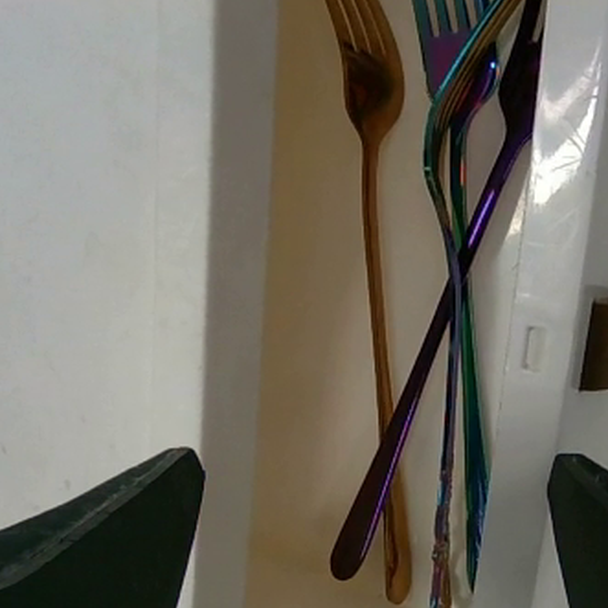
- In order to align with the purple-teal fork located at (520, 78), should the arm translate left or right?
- Right, as far as I can tell.
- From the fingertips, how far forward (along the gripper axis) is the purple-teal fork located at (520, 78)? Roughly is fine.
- Approximately 5 in.
